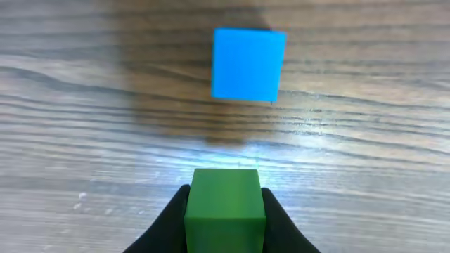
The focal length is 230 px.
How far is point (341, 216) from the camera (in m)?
0.14
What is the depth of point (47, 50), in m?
0.10
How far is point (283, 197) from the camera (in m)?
0.14
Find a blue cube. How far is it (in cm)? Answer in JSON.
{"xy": [247, 64], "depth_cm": 8.0}
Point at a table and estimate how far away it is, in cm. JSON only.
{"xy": [85, 141], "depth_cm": 12.2}
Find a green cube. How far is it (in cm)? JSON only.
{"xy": [225, 217], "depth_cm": 7.4}
